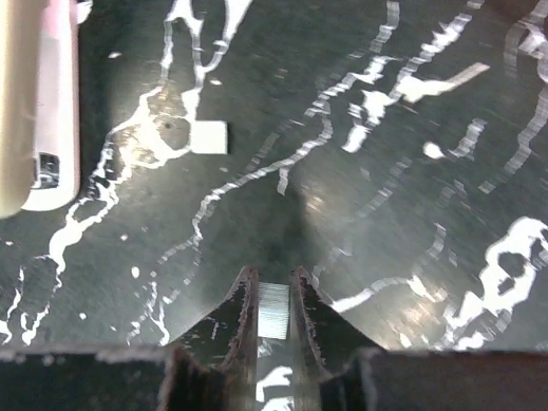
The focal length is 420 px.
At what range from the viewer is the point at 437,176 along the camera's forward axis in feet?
0.562

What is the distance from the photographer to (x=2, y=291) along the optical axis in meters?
0.171

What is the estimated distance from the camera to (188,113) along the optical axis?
16.5 cm

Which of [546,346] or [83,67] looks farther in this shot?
[546,346]

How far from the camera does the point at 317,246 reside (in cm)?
17.3

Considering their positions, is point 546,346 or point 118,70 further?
point 546,346

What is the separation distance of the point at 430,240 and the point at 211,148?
0.324 feet

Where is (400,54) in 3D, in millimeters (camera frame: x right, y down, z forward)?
(50, -60, 165)

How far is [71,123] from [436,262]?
0.517ft

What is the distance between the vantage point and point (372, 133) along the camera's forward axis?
16.8 cm

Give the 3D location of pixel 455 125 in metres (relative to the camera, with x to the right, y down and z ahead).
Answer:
(0.074, -0.033, 0.169)

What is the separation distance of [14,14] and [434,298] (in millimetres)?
181

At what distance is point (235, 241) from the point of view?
0.564ft

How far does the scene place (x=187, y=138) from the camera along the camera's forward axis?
166 millimetres

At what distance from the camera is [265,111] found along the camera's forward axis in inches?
6.53

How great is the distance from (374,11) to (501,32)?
0.052 meters
